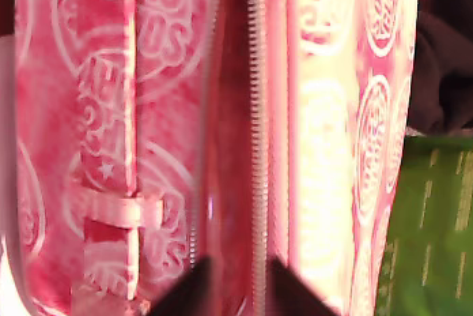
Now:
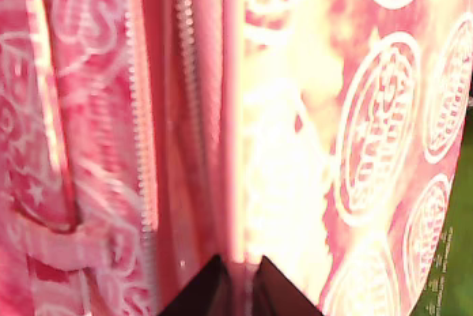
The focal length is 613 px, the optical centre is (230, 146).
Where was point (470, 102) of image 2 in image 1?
[409, 136]
